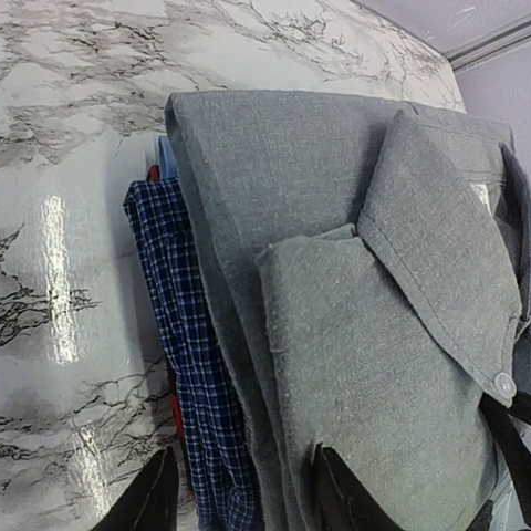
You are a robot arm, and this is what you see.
The left/right displacement of the grey cloth seen at x=277, y=165 relative to the tool tip is 1.0 cm to the right.
Measured left/right from the fingertips, the blue checked shirt seen at x=226, y=487 sits 0.8 cm to the left.
Only counting the approach direction, the grey cloth seen at x=277, y=165 is forward of the fingertip plane by 6.0 cm.
Projected onto the approach axis, the distance from the fingertips to the blue checked shirt seen at x=226, y=487 comes to 3.3 cm.
